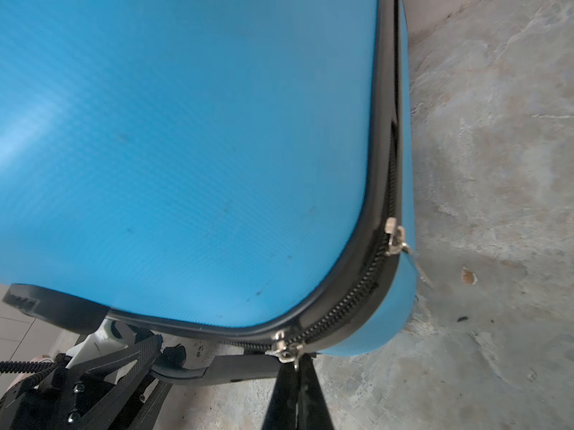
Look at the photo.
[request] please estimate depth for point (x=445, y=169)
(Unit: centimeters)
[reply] 20.2 cm
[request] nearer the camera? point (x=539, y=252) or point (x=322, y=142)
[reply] point (x=322, y=142)
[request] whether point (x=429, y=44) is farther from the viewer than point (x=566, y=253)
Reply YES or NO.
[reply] YES
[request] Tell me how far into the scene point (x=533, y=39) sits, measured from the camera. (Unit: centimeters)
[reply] 21.7 cm
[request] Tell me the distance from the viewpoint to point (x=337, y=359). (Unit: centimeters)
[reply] 17.4 cm
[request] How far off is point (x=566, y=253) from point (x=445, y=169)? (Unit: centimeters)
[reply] 9.2 cm
